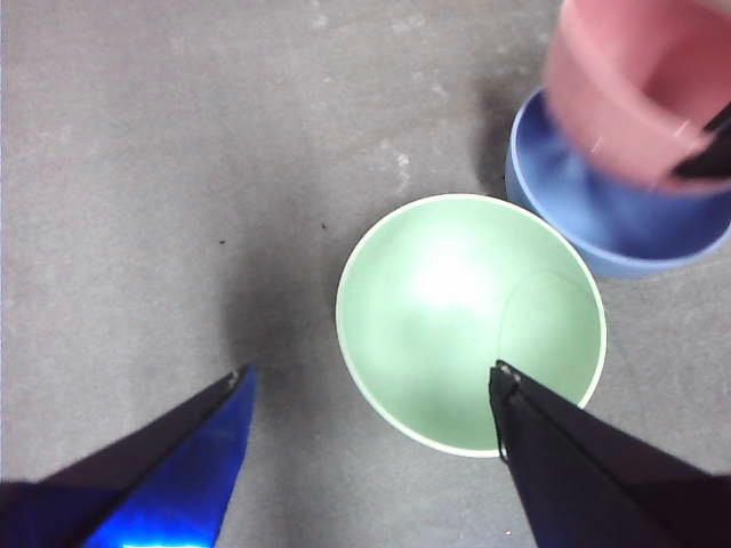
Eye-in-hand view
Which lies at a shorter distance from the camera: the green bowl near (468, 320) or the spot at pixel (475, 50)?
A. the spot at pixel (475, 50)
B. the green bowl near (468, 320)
B
